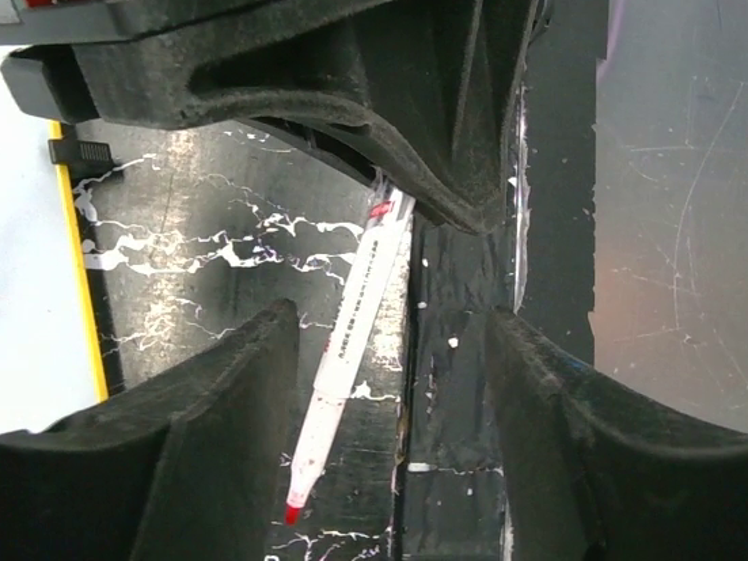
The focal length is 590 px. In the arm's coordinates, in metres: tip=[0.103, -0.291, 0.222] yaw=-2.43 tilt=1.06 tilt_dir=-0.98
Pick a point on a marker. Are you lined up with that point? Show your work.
Marker: at (390, 213)
Where the gripper would land if lowered vertically: (388, 310)
Offset right in the image ≈ -0.002 m
Offset up in the image ≈ 0.024 m
Image right, in the arm's axes = (cos(yaw), sin(yaw)) = (cos(-2.43), sin(-2.43)) = (-0.757, -0.653)
Image up, in the arm's axes = (-sin(yaw), cos(yaw)) = (0.653, -0.757)
Move = offset right · image right + offset up · image up = -0.002 · (-0.757, -0.653) + 0.024 · (0.653, -0.757) = (0.017, -0.017) m
Target = tip + move = (0.103, -0.291) + (0.017, -0.017) = (0.120, -0.308) m
Length of the move = √(0.017² + (-0.017)²) = 0.024 m
Lined up (within 0.02 m)? 0.024 ≥ 0.02, so no
